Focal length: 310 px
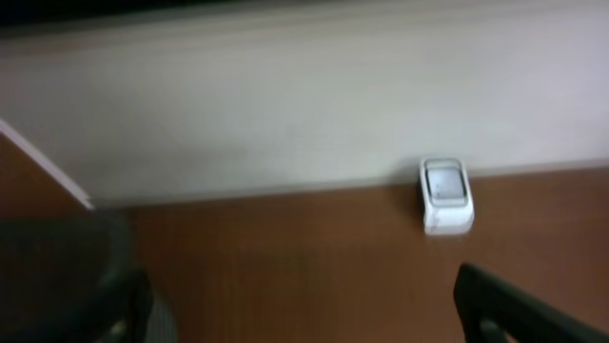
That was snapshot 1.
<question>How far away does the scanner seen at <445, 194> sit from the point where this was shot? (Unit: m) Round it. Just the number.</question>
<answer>0.61</answer>
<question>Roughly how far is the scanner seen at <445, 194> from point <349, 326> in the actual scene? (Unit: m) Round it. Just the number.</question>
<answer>0.31</answer>
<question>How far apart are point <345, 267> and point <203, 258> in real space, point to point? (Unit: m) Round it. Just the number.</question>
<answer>0.30</answer>
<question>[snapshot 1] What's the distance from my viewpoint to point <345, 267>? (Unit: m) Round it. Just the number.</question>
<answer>0.60</answer>
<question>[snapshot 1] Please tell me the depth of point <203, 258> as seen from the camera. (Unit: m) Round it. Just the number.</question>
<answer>0.64</answer>
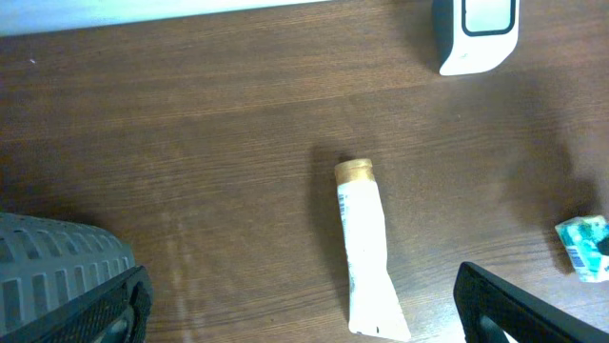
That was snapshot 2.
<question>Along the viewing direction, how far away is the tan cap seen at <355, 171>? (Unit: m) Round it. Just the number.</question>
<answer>0.38</answer>
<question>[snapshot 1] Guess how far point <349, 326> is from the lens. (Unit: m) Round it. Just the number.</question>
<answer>0.53</answer>
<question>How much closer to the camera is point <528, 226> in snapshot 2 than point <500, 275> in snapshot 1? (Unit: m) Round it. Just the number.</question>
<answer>0.13</answer>
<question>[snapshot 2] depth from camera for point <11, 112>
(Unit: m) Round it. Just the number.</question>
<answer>0.40</answer>
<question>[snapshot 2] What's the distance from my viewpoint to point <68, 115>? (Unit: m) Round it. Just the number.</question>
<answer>0.41</answer>
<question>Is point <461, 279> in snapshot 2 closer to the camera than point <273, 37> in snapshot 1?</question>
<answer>Yes.</answer>
